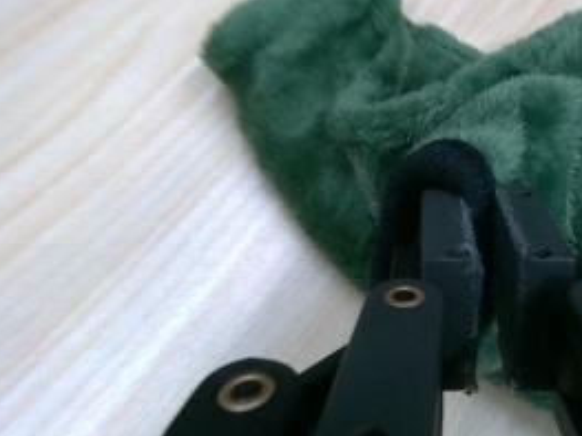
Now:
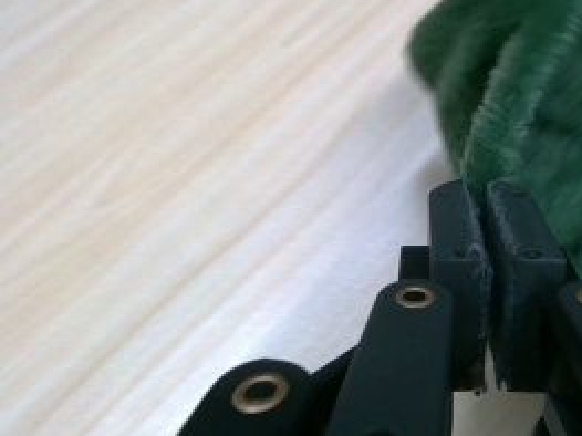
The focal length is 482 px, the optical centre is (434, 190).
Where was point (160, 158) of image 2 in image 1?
out of view
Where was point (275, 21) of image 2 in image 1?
out of view
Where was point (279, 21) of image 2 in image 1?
out of view
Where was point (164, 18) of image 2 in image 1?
out of view
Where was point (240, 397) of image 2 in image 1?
on the gripper
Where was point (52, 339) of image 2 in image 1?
out of view
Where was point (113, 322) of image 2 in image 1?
out of view
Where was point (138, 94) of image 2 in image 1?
out of view
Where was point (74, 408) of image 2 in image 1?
out of view
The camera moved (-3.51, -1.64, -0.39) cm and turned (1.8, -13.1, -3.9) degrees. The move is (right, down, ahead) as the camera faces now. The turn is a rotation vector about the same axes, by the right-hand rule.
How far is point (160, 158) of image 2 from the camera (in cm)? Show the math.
In image 1: out of view, so can't triangulate
Depth by eye: about 19.1 cm
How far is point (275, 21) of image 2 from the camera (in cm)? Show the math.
In image 1: out of view, so can't triangulate
Depth by eye: about 22.7 cm
